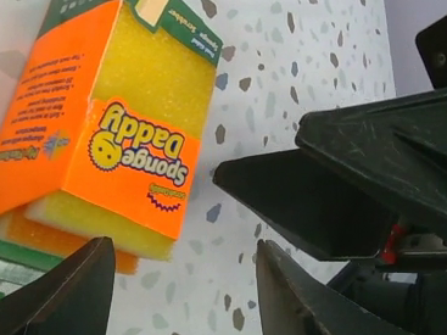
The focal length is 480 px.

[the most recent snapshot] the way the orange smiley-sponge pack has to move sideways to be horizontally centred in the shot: right.
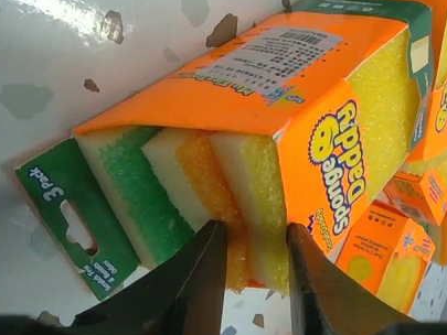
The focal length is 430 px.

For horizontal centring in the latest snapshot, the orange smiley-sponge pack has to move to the left.
